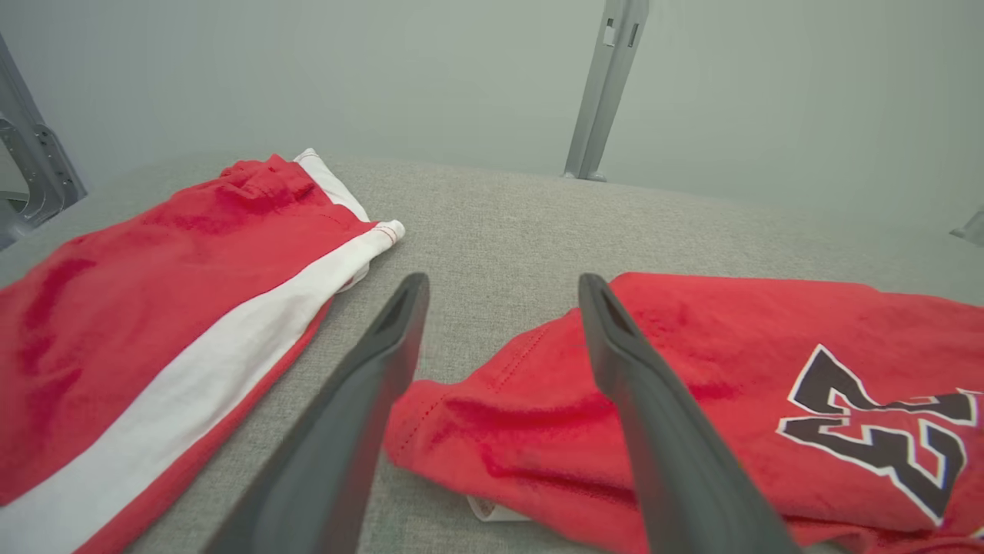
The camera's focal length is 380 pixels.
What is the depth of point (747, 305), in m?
0.224
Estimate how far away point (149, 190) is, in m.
0.309
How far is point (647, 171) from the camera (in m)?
0.762
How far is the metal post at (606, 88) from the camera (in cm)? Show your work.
Physical span ≈ 6.8 cm
Edges: (586, 83), (622, 92)
Span in the image = sqrt((622 - 586)^2 + (92 - 83)^2) = 37 px
Distance = focal length * physical span / span in the image = 380 * 6.8 / 37 = 69.8 cm
